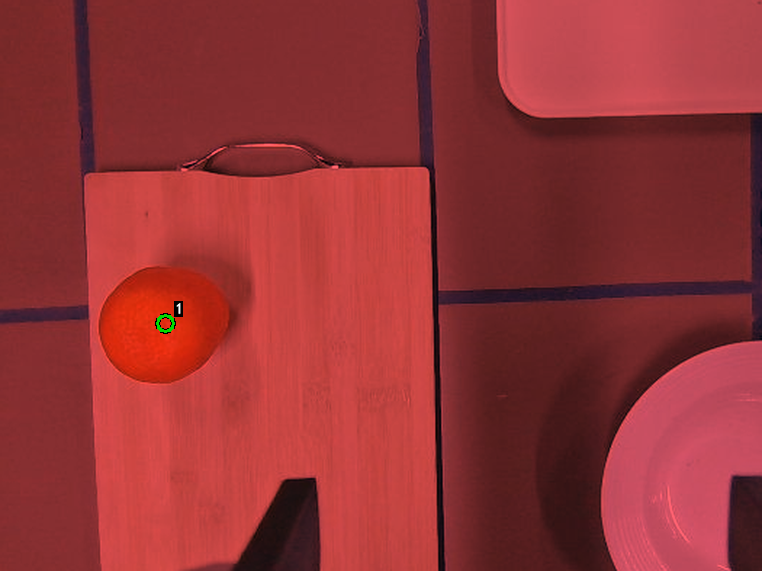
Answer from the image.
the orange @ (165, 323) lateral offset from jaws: Left 19.8 centimeters.
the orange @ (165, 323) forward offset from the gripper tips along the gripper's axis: 24.9 centimeters.
